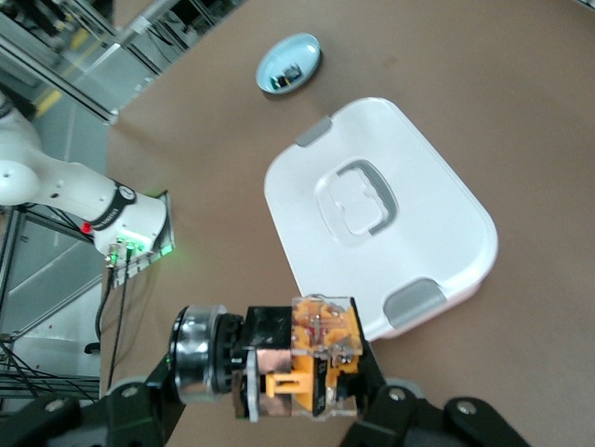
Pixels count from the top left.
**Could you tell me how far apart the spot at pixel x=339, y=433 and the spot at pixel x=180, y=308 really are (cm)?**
42.5

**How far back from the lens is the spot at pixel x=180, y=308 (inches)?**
30.4

